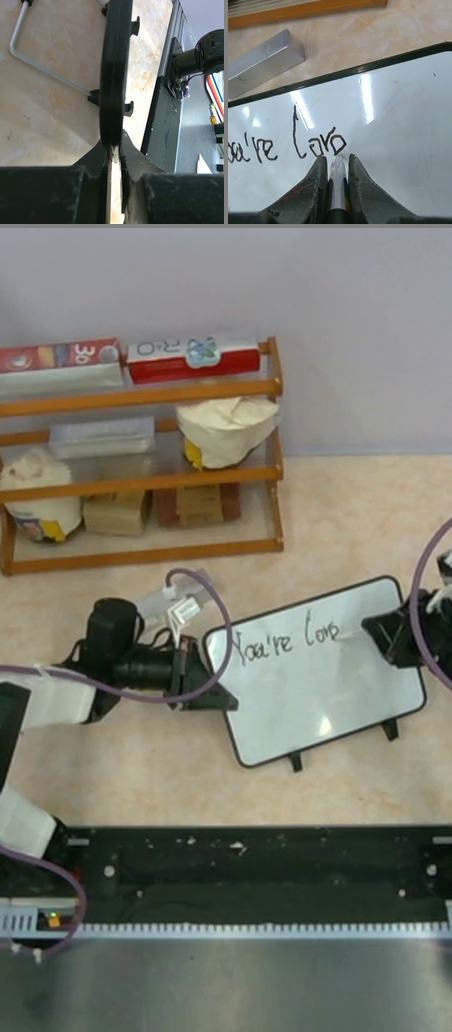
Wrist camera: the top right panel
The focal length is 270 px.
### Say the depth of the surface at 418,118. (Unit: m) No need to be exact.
0.18

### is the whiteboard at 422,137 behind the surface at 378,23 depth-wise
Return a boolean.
false

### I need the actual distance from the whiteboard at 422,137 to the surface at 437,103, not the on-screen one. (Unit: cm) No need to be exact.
3

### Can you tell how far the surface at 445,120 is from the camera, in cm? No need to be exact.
18

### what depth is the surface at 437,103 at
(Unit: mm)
176

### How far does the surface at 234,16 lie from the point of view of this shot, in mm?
571

